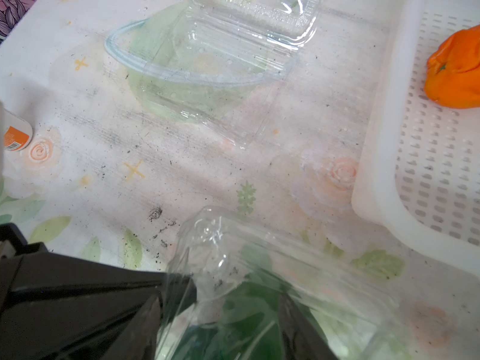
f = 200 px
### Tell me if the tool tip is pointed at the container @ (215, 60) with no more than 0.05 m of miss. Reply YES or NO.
NO

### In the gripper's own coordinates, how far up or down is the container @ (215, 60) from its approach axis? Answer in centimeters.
11 up

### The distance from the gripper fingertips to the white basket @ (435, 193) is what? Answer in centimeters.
25

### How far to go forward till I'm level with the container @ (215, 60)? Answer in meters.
0.25

